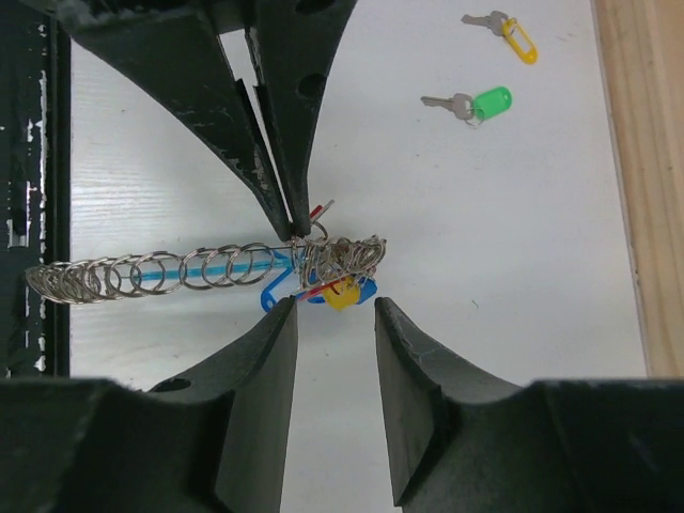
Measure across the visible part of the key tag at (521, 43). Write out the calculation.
True size ≈ 4.9 cm
Endpoints: (504, 21), (535, 61)
Size in the image = √((535 - 504)² + (61 - 21)²) = 51 px
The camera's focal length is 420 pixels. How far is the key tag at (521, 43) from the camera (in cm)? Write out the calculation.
Depth = focal length × true size / size in the image = 420 × 4.9 / 51 = 40.4 cm
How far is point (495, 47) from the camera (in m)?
0.400
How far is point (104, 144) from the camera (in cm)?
29.1
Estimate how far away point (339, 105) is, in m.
0.345
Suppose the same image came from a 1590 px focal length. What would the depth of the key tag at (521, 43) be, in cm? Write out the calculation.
Depth = focal length × true size / size in the image = 1590 × 4.9 / 51 = 152.8 cm
